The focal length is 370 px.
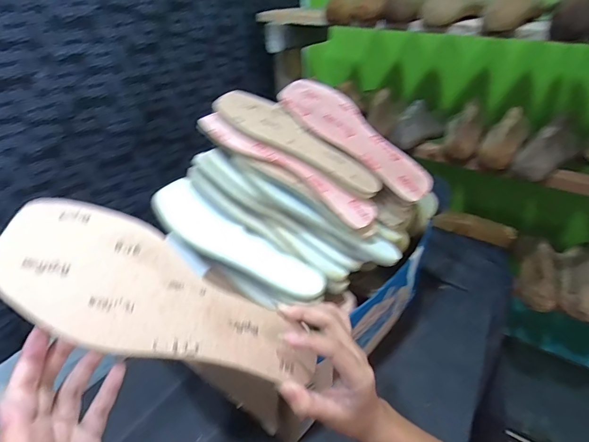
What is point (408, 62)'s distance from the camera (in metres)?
0.960

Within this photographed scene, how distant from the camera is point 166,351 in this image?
0.242 meters

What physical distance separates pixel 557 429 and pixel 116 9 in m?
1.078

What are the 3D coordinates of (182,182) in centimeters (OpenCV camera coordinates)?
(-14.5, -5.0, 48.3)

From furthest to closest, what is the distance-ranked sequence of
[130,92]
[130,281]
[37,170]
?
1. [130,92]
2. [37,170]
3. [130,281]

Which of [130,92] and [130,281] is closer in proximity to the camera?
[130,281]

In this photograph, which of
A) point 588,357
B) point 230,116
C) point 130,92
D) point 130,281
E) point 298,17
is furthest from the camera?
point 588,357

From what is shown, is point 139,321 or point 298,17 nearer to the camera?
point 139,321

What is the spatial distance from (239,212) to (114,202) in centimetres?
35.6

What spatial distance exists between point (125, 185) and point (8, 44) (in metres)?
0.272

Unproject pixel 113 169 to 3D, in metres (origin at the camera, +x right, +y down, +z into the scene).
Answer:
(-0.324, -0.092, 0.665)

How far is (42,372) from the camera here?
24.2 cm

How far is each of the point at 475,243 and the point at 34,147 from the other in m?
0.819

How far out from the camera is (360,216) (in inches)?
17.34

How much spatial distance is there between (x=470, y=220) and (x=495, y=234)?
6.3cm

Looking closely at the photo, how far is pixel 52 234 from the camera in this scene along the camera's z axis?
9.79 inches

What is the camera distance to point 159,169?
0.749 metres

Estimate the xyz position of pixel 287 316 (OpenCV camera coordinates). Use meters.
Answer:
(-0.006, 0.078, 0.305)

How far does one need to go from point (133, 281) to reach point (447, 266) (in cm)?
62.3

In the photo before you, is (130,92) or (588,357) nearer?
(130,92)

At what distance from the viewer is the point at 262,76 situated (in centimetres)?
87.8

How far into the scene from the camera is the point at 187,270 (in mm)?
270

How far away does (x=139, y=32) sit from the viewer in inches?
24.42
